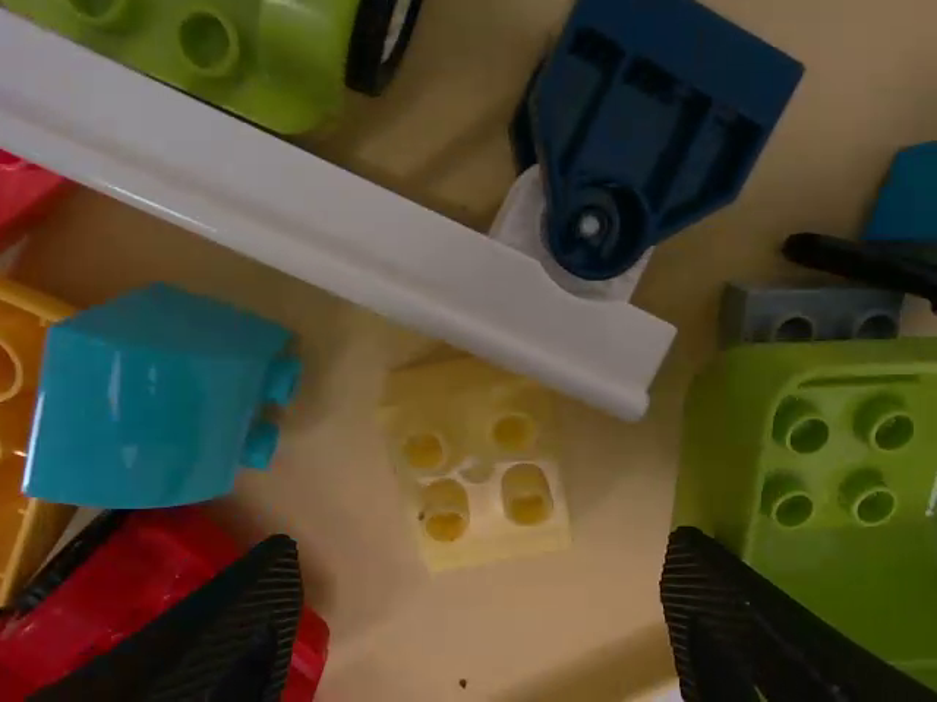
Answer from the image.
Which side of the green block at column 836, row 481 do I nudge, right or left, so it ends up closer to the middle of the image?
right
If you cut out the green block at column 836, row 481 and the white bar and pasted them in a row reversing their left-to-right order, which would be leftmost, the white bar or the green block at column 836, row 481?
the green block
